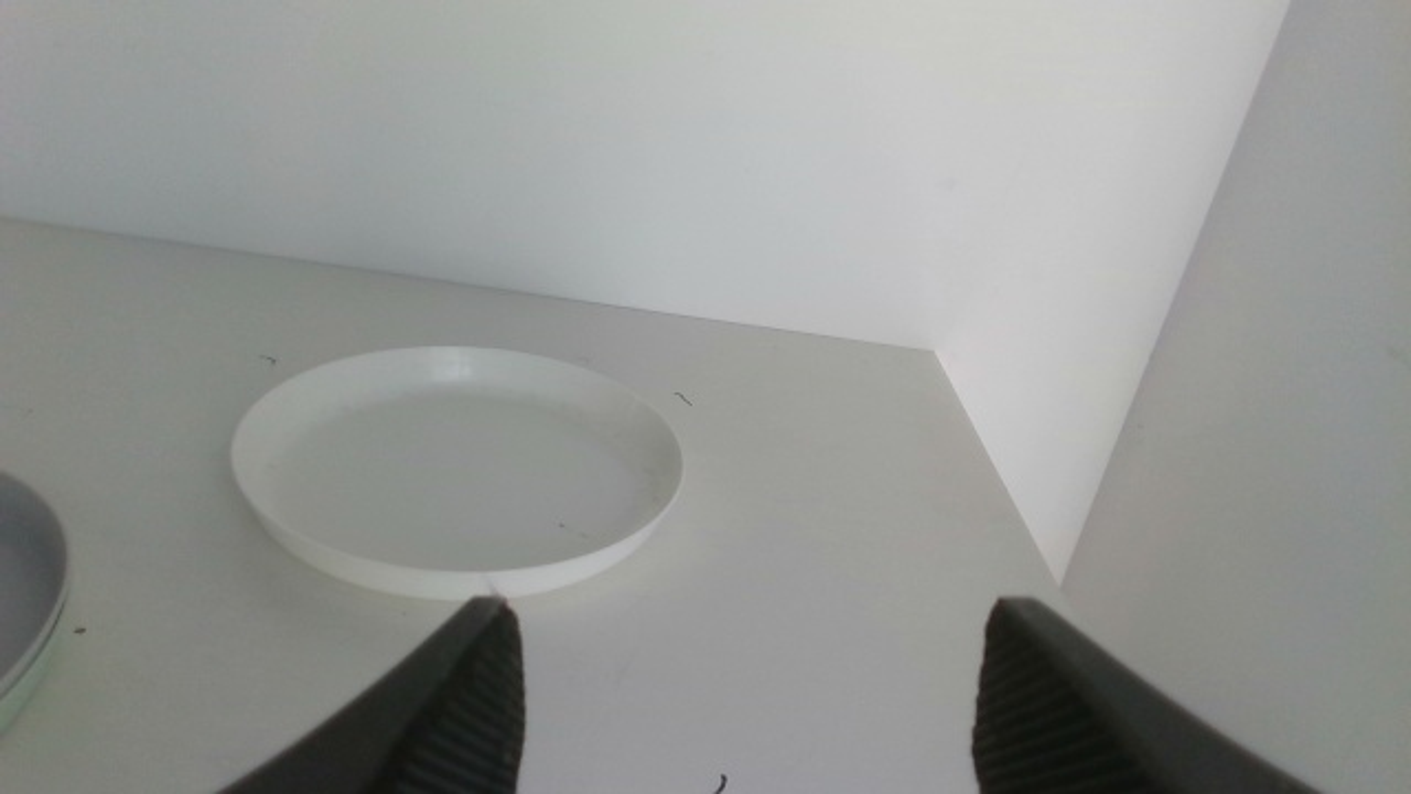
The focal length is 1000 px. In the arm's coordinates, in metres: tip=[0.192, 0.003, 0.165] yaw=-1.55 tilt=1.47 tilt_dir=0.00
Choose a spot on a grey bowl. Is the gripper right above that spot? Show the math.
Grey bowl: pixel (27, 594)
Going straight down, the gripper lands: below the image
Gap right in the image ≈ -0.205 m
Gap up in the image ≈ 0.168 m
Image right, in the arm's axes = (cos(yaw), sin(yaw)) = (cos(-1.55), sin(-1.55)) = (0.021, -1.000)
Image up, in the arm's axes = (-sin(yaw), cos(yaw)) = (1.000, 0.021)
Move = gap right × image right + gap up × image up = -0.205 × (0.021, -1.000) + 0.168 × (1.000, 0.021) = (0.164, 0.209) m
New position = tip + move = (0.192, 0.003) + (0.164, 0.209) = (0.356, 0.212) m
Length of the move = √(0.164² + 0.209²) = 0.266 m
Lined up (within 0.02 m)? 0.266 ≥ 0.02, so no
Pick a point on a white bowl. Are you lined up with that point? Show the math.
White bowl: pixel (459, 468)
Going straight down, the gripper lands: below the image
Gap right in the image ≈ -0.093 m
Gap up in the image ≈ 0.293 m
Image right, in the arm's axes = (cos(yaw), sin(yaw)) = (cos(-1.55), sin(-1.55)) = (0.021, -1.000)
Image up, in the arm's axes = (-sin(yaw), cos(yaw)) = (1.000, 0.021)
Move = gap right × image right + gap up × image up = -0.093 × (0.021, -1.000) + 0.293 × (1.000, 0.021) = (0.291, 0.099) m
New position = tip + move = (0.192, 0.003) + (0.291, 0.099) = (0.483, 0.102) m
Length of the move = √(0.291² + 0.099²) = 0.307 m
Lined up (within 0.02 m)? 0.307 ≥ 0.02, so no
